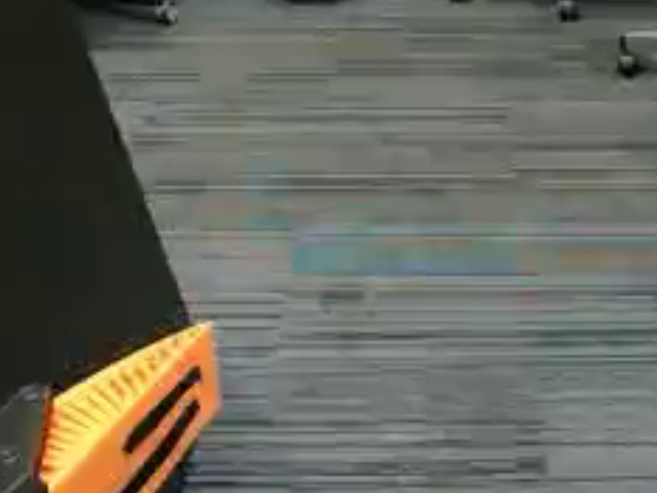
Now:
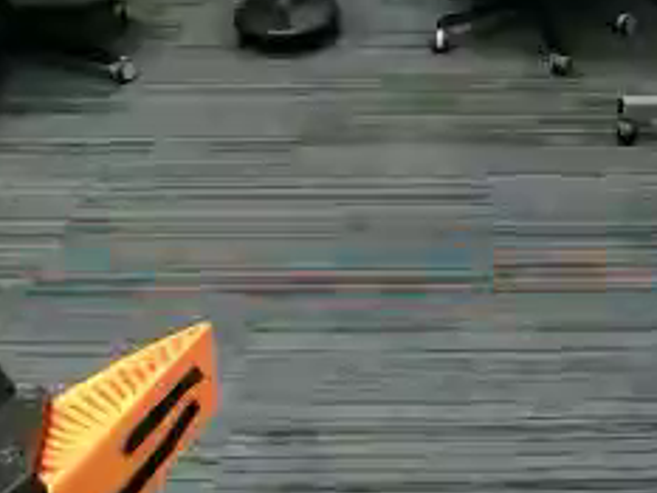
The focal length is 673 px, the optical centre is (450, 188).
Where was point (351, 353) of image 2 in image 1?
[388, 238]
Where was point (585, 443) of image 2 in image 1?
[591, 304]
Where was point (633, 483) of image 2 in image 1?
[632, 333]
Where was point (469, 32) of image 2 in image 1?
out of view
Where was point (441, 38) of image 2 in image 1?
out of view
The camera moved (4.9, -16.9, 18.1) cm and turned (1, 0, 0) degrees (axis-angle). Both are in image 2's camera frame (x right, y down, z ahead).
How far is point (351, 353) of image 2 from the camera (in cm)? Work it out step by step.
Match in image 1: (388, 238)
Lens distortion: small
Corrected for the turn = (388, 238) rotated by (-1, 0, 0) degrees = (388, 250)
Shift in y = 250 - 353 = -103 px
Pixels from centre = 250 - 188 = 62 px
Depth = (focal length * move down - pixels from centre * move ahead) / shift = (673 * (-16.9) - 62 * 18.1) / (-103) = (-11373.7 - 1122.2) / (-103) = -12495.9 / (-103) = 121.3 cm
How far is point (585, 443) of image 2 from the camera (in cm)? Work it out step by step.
Match in image 1: (591, 304)
Lens distortion: small
Corrected for the turn = (591, 304) rotated by (-1, 0, 0) degrees = (591, 316)
Shift in y = 316 - 443 = -127 px
Pixels from centre = 316 - 188 = 128 px
Depth = (focal length * move down - pixels from centre * move ahead) / shift = (673 * (-16.9) - 128 * 18.1) / (-127) = (-11373.7 - 2316.8) / (-127) = -13690.5 / (-127) = 107.8 cm
